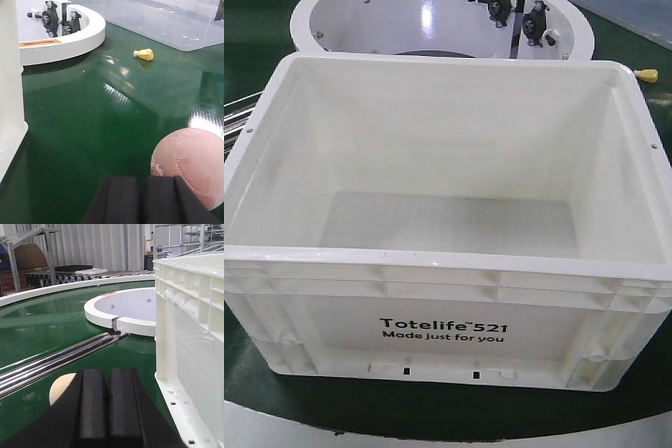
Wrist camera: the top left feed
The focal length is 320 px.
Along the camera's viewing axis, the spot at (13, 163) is 0.354 metres out.
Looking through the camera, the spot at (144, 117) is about 0.465 metres away.
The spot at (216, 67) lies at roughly 0.668 metres from the camera.
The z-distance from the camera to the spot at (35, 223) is 0.289 metres.
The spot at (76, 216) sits 0.301 metres from the camera.
